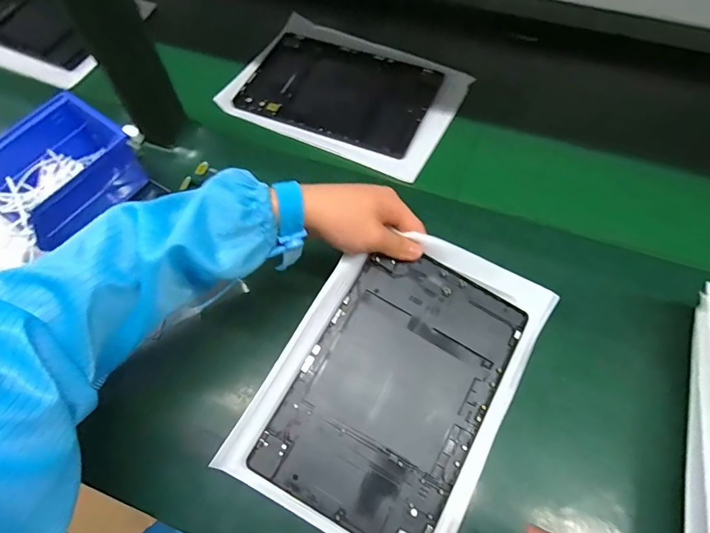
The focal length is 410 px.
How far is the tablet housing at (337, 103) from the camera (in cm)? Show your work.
Edge pixels: (257, 68), (423, 118)
Real size ≈ 22.5 cm
Apparent size = √((423 - 257)² + (118 - 68)²) = 173 px
Depth = focal length · real size / apparent size = 410 · 22.5 / 173 = 53.3 cm
